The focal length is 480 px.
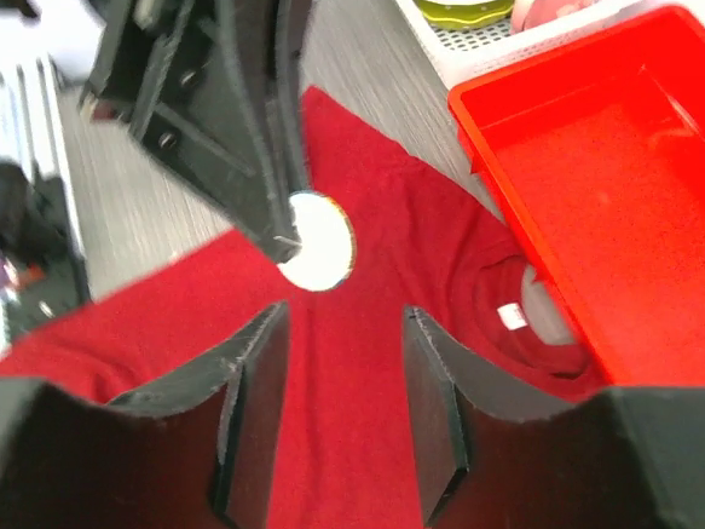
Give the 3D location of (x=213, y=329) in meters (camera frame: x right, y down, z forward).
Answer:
(-0.151, 0.071, 0.516)

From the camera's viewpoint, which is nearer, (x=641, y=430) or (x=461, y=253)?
(x=641, y=430)

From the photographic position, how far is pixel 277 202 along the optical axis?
0.192m

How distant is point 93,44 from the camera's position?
690 millimetres

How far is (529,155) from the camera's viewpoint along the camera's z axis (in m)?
0.554

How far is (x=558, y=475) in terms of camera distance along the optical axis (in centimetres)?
4.3

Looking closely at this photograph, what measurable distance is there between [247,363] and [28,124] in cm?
73.2

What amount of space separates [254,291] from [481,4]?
1.488ft

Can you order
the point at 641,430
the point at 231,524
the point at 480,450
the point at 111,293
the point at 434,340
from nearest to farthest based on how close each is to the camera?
the point at 641,430
the point at 480,450
the point at 231,524
the point at 434,340
the point at 111,293

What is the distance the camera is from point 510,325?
48.1cm

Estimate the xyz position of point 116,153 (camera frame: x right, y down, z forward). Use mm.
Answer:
(-311, -147, 619)

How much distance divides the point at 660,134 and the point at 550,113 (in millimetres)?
126

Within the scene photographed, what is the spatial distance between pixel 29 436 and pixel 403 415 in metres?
0.458

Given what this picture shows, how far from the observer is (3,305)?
1.809 feet

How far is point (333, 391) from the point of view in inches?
18.89

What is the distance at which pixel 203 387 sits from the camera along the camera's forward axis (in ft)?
0.270

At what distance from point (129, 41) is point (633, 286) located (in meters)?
0.499

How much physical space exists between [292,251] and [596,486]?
170 mm

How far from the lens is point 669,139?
545 mm

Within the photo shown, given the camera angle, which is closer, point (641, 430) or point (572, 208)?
point (641, 430)

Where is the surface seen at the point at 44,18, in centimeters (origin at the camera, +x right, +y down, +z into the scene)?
(-42.4, -33.8, 64.1)

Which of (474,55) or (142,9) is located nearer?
(142,9)

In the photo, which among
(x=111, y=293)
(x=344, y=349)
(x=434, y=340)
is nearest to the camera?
(x=434, y=340)
